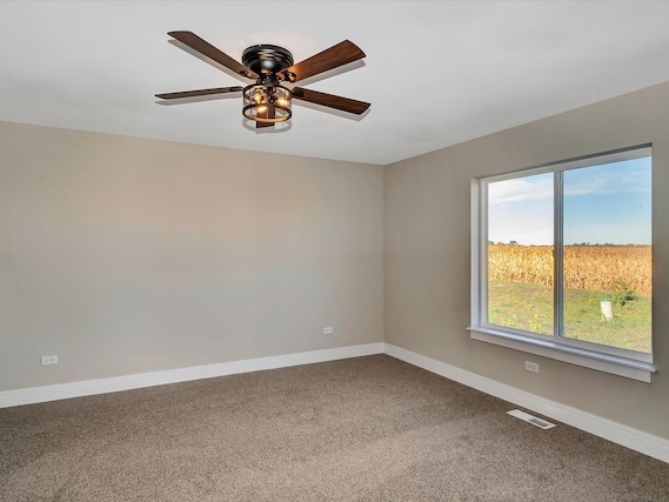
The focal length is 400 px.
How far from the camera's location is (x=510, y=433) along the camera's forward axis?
3.10m

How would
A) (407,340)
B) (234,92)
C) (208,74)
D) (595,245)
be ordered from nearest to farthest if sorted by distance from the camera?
(234,92) → (208,74) → (595,245) → (407,340)

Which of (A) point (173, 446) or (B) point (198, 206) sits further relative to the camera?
(B) point (198, 206)

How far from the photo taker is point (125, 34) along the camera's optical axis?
80.6 inches

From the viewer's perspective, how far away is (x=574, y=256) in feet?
11.2

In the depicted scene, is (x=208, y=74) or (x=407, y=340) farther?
(x=407, y=340)

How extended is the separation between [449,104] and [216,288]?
297cm

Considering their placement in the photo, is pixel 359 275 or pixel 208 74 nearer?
pixel 208 74

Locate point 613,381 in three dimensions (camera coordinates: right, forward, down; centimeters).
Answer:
(203, 302, 96)

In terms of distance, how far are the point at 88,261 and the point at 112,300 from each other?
0.44 meters

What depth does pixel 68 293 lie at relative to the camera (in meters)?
3.68

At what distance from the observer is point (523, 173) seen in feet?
12.6

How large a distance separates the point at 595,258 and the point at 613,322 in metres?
0.51

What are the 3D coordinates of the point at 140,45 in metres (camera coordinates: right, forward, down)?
(-1.07, 2.16, -1.13)

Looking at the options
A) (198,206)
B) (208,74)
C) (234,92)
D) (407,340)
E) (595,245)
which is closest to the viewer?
(234,92)

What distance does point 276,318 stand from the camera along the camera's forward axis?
4744 millimetres

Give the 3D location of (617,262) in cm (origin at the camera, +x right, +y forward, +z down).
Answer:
(215, 313, 9)

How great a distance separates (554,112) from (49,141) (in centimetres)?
443

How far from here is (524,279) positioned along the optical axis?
3.84 m

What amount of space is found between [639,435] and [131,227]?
4560 mm

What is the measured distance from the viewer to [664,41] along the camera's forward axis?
2.23 m

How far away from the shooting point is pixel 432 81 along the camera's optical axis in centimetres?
271

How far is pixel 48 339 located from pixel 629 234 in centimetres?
496
